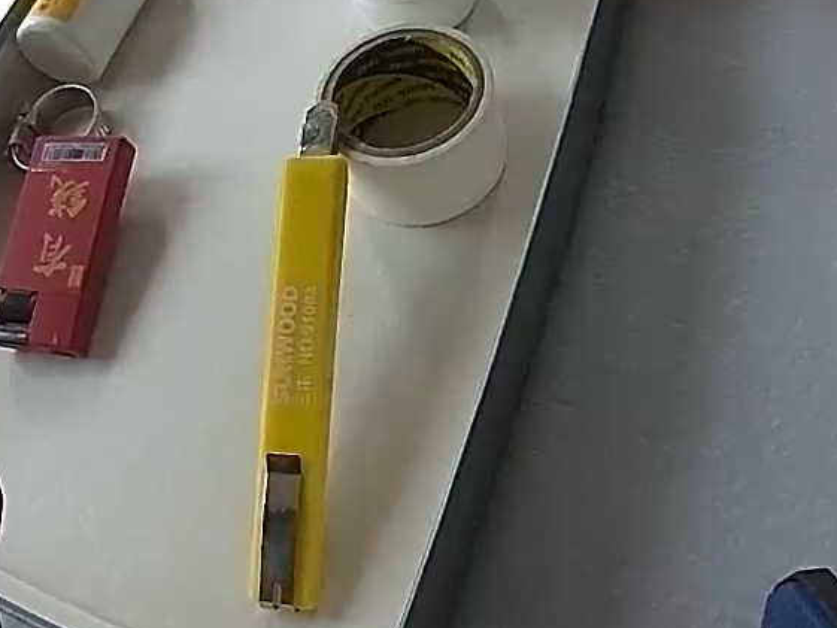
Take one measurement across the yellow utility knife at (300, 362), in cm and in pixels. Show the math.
Physical span ≈ 12.4 cm
Endpoints: (285, 607), (316, 105)
Apparent span = √((316 - 285)² + (607 - 105)²) = 503 px
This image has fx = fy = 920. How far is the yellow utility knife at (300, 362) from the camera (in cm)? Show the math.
Depth = focal length × physical span / apparent span = 920 × 12.4 / 503 = 22.7 cm
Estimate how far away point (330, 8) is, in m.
0.298
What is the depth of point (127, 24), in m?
0.313
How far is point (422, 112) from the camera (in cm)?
26.5
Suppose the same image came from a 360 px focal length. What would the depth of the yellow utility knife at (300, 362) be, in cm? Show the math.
Depth = focal length × physical span / apparent span = 360 × 12.4 / 503 = 8.9 cm
